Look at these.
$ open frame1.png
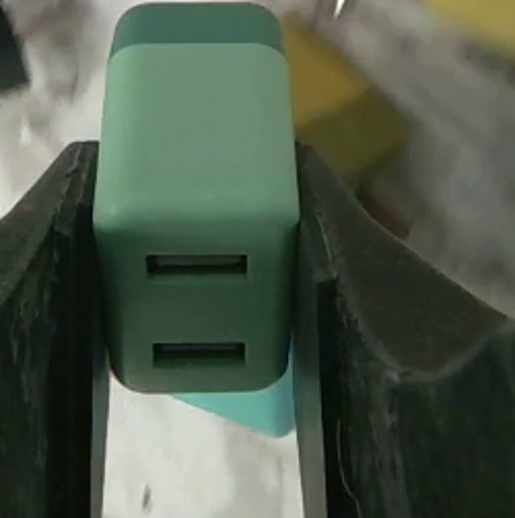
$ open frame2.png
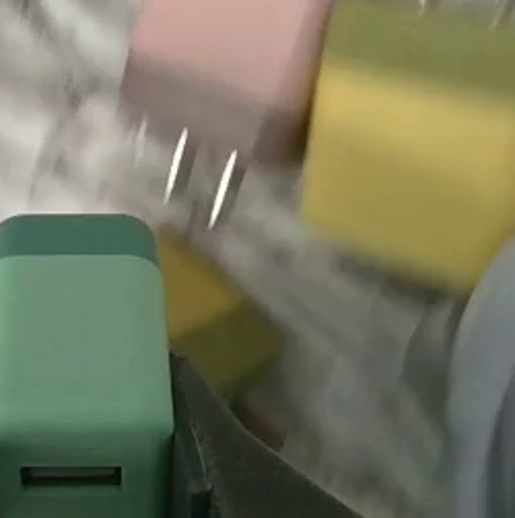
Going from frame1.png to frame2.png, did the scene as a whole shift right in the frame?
No.
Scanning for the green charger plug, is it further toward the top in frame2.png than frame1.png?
No.
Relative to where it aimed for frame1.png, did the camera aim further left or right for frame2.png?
Right.
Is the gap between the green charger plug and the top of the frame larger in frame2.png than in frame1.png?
Yes.
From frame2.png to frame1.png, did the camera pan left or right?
Left.
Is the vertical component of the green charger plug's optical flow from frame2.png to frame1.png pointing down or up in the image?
Up.
